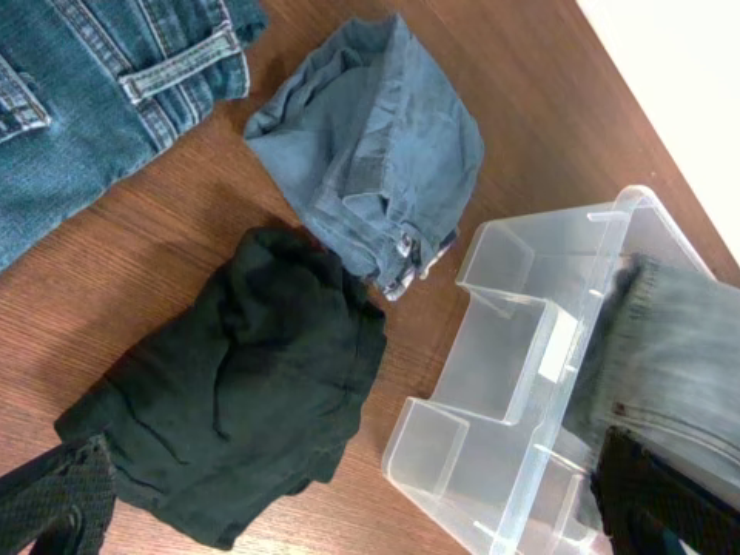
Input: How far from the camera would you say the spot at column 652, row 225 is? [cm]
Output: approximately 34.8 centimetres
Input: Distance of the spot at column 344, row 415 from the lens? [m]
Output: approximately 0.301 metres
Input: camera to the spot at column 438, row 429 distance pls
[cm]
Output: approximately 37.4 centimetres
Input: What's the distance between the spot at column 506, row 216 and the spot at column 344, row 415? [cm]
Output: approximately 25.6 centimetres
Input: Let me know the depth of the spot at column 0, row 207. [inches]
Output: approximately 8.7 inches
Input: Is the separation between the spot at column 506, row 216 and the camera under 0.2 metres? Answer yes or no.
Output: no
